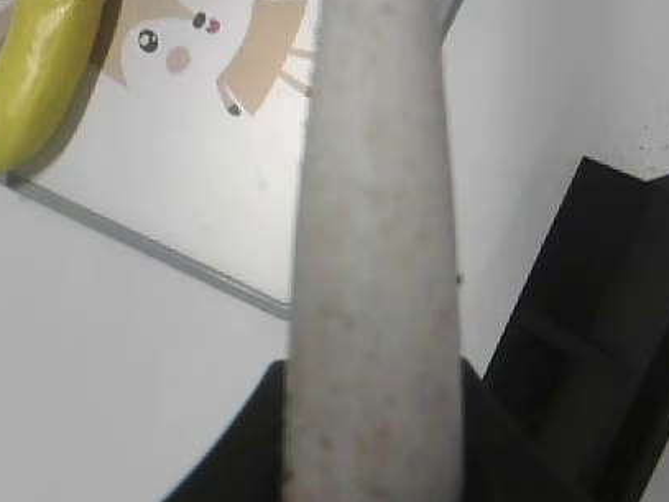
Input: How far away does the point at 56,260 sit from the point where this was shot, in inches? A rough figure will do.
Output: About 16 in.
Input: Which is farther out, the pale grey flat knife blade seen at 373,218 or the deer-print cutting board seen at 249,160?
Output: The deer-print cutting board is further away.
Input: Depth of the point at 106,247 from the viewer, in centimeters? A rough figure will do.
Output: Somewhere near 41 cm.
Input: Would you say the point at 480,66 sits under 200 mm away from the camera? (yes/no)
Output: no
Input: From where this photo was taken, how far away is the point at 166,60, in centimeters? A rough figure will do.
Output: About 39 cm.
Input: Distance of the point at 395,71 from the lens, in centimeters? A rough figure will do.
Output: I'd say 8 cm.
